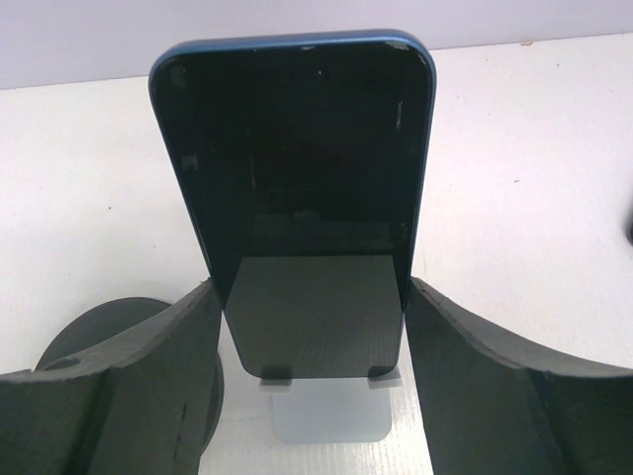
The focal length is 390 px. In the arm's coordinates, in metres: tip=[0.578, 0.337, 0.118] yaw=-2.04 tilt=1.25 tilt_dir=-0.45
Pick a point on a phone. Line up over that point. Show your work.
Phone: at (295, 136)
Going straight down, the gripper lands at: (314, 288)
Offset right in the picture ≈ 0.000 m
Offset up in the picture ≈ 0.020 m
Picture right, in the arm's axes = (cos(yaw), sin(yaw)) = (cos(-2.04), sin(-2.04)) = (-0.452, -0.892)
Picture up, in the arm's axes = (-sin(yaw), cos(yaw)) = (0.892, -0.452)
Move = offset right · picture right + offset up · picture up = 0.000 · (-0.452, -0.892) + 0.020 · (0.892, -0.452) = (0.018, -0.009) m
New position = tip + move = (0.578, 0.337) + (0.018, -0.009) = (0.596, 0.328) m
Distance to move = √(0.018² + (-0.009)²) = 0.02012 m
Lined up already (within 0.02 m)? 0.02012 ≥ 0.02, so no
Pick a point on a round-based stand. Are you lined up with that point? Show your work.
Round-based stand: at (113, 317)
Going straight down, the gripper lands at: (314, 288)
Offset right in the picture ≈ -0.126 m
Offset up in the picture ≈ 0.003 m
Picture right, in the arm's axes = (cos(yaw), sin(yaw)) = (cos(-2.04), sin(-2.04)) = (-0.452, -0.892)
Picture up, in the arm's axes = (-sin(yaw), cos(yaw)) = (0.892, -0.452)
Move = offset right · picture right + offset up · picture up = -0.126 · (-0.452, -0.892) + 0.003 · (0.892, -0.452) = (0.060, 0.111) m
New position = tip + move = (0.578, 0.337) + (0.060, 0.111) = (0.638, 0.448) m
Distance to move = √(0.060² + 0.111²) = 0.126 m
Lined up (within 0.02 m)? 0.126 ≥ 0.02, so no
